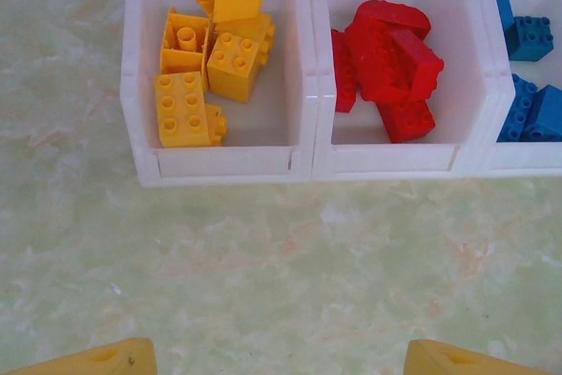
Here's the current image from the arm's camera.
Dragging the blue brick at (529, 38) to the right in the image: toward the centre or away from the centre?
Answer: Away from the centre.
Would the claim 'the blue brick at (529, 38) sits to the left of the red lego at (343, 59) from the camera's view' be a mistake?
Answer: Yes.
